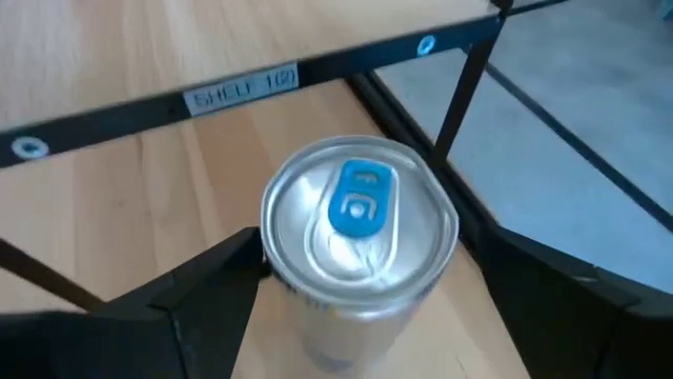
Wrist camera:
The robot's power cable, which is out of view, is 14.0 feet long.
What distance separates the surface at (404, 347) from the camera? Tell me briefly.

Approximately 7.9 inches.

Could you estimate how far the surface at (509, 43) is from the camera? Tell me briefly.

I'd say 72.6 inches.

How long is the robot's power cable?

The robot's power cable is 14.0 feet long.

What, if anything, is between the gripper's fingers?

A drink can

Can you tell me whether the surface at (165, 33) or the upright can at (358, 225) is closer to the camera? Tell me briefly.

The upright can at (358, 225), I think.

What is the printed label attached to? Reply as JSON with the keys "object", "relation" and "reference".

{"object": "printed label", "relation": "on", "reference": "dark edge of the upper shelf"}

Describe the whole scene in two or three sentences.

A silver-topped drink can with a blue pull tab stands upright between two dark gripper fingers, with a light wooden shelf surface below it. Behind it is another wooden shelf with a dark edge and a label reading "SHELF 1(2)". A grey floor is visible to the right.

